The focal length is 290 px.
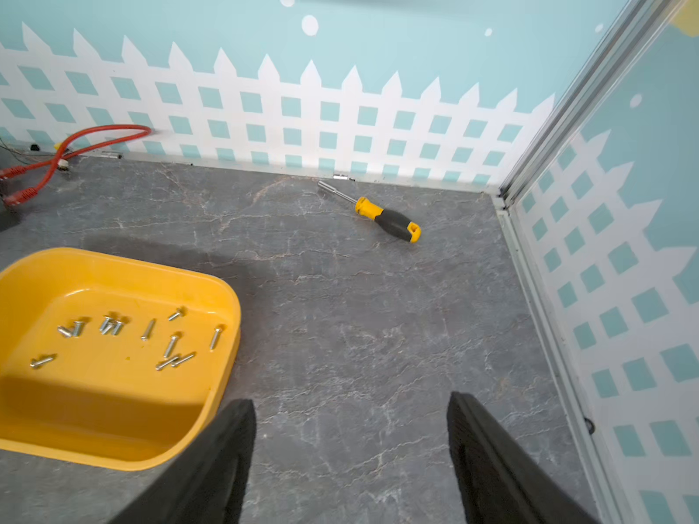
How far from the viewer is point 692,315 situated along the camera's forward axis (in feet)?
0.998

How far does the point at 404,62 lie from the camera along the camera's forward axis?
16.19 inches

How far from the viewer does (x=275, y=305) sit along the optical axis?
0.388m

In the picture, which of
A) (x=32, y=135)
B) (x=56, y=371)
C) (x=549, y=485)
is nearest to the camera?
(x=549, y=485)

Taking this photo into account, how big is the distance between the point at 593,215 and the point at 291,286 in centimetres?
44.6

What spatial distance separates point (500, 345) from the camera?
15.76 inches

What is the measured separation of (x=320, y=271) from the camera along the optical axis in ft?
1.384

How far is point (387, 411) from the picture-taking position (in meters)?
0.342

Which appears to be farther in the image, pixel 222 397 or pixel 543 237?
pixel 543 237

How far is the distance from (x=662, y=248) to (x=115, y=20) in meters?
0.719

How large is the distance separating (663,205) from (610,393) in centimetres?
23.2

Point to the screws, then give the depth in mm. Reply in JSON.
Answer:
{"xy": [148, 328], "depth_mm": 348}

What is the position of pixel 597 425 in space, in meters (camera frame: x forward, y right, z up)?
(0.406, 0.341, -0.210)

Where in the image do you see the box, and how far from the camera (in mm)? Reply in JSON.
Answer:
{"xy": [74, 409], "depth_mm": 302}

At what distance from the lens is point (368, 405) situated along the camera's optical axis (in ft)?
1.123

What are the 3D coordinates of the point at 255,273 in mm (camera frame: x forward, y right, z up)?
(408, -130, -14)

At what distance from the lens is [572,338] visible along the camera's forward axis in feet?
1.492

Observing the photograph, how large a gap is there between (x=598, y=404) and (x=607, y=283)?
0.516ft

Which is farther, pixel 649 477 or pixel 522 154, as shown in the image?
pixel 522 154
